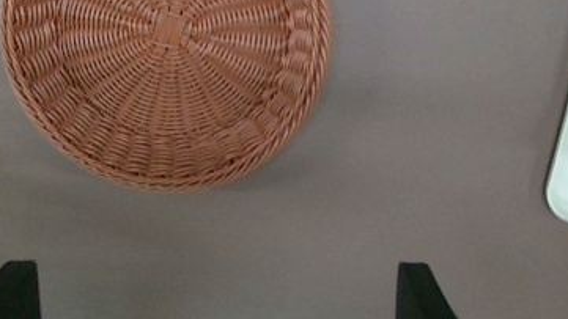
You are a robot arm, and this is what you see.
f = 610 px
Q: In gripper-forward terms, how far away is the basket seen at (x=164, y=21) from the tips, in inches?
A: Approx. 16.9in.
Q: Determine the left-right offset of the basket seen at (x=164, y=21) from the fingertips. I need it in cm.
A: 8.4cm to the left.
